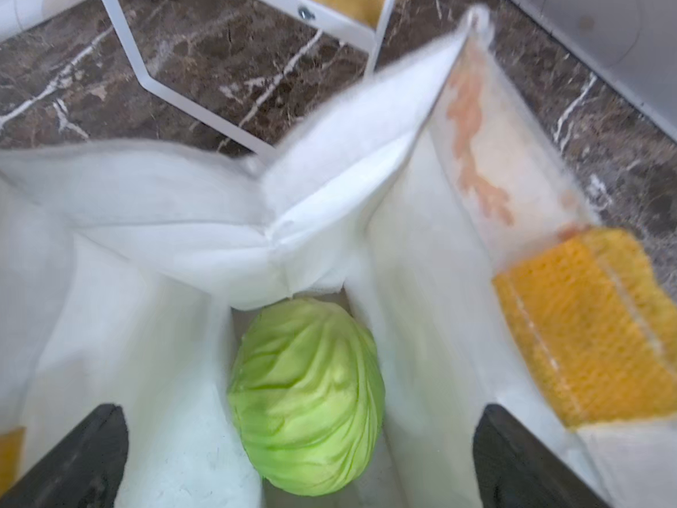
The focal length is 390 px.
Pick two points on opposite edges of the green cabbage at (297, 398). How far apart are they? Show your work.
True span ~ 8.2 cm
Edges: (230, 412), (383, 381)
Span in pixels = sqrt((383 - 230)**2 + (412 - 381)**2) = 156 px
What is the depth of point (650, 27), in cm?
38.6
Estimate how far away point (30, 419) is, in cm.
9.8
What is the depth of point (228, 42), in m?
0.382
